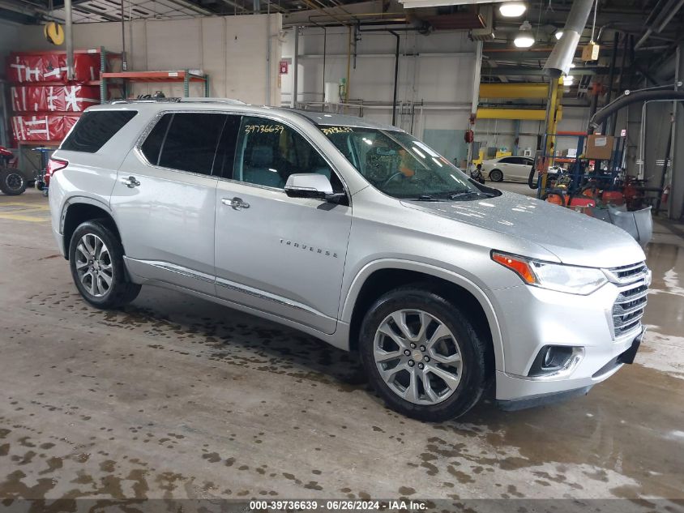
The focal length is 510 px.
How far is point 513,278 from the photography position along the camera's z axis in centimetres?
250

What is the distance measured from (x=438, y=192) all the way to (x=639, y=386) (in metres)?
1.95

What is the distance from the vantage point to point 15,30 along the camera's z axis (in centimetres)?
1563

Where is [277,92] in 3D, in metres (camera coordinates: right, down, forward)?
(-1.65, -4.20, 13.16)

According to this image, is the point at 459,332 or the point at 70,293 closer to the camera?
the point at 459,332

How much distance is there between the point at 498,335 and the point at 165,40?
14.3 m

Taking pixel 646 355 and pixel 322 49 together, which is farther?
pixel 322 49

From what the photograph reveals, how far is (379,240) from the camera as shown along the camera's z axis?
2.87m

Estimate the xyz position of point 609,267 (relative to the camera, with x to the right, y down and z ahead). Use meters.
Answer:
(1.39, 0.06, 2.65)

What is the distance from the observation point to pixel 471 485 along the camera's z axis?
2378 mm

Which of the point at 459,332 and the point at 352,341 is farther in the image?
the point at 352,341

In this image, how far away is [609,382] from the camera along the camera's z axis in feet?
11.8

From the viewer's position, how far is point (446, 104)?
1648 cm

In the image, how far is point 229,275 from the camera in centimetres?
354

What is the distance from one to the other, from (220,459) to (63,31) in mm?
16354

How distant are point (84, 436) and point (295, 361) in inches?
56.7

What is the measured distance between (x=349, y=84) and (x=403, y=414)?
52.8ft

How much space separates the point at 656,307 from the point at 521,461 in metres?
3.74

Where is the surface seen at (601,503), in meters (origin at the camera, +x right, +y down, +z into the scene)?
(1.16, 1.11, 2.29)

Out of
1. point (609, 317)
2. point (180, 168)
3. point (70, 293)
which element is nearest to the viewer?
point (609, 317)

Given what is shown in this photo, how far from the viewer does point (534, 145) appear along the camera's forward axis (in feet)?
107

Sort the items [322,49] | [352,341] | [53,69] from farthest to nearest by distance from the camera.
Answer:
[322,49] → [53,69] → [352,341]

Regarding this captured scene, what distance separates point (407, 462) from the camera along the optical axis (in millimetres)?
2525
